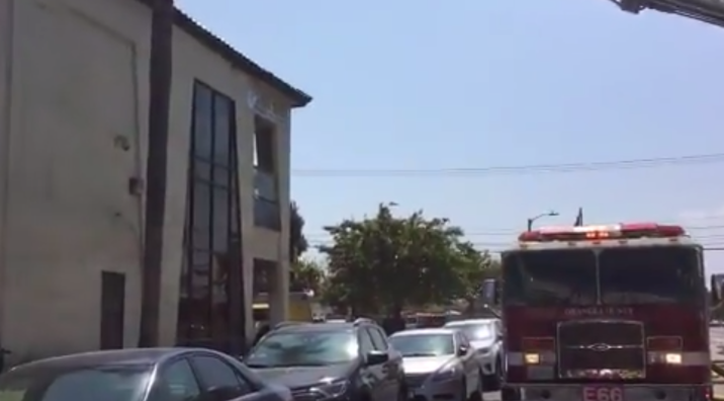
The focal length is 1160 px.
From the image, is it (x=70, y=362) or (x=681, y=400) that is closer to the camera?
(x=70, y=362)

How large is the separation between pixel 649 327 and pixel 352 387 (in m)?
3.65

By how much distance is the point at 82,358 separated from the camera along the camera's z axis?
352 inches

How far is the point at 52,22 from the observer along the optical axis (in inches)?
784

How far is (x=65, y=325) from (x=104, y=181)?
2.99 metres

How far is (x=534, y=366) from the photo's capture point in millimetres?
14091

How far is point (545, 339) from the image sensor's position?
46.3ft

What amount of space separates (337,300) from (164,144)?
34.4 meters

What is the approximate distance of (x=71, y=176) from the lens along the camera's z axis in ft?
67.4

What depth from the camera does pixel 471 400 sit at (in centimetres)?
2131

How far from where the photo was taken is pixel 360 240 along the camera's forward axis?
170 feet

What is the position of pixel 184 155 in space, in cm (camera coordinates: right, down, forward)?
(-390, -99, 2540)

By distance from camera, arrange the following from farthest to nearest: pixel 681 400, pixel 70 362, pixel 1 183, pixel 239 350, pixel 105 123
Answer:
pixel 239 350, pixel 105 123, pixel 1 183, pixel 681 400, pixel 70 362

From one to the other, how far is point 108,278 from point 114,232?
36.4 inches

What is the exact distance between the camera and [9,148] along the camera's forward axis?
1845 centimetres

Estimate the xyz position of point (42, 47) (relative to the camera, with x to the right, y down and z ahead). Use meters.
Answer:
(-5.41, -2.60, 19.59)

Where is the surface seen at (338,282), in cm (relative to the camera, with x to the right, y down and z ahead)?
(-108, 370, 5251)

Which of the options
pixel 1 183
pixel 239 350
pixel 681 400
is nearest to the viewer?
pixel 681 400

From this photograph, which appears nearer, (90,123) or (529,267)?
(529,267)

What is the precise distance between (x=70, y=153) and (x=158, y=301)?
3389 millimetres

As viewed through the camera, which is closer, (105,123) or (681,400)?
(681,400)

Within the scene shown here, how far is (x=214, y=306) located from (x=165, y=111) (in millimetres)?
9203

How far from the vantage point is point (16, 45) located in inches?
736
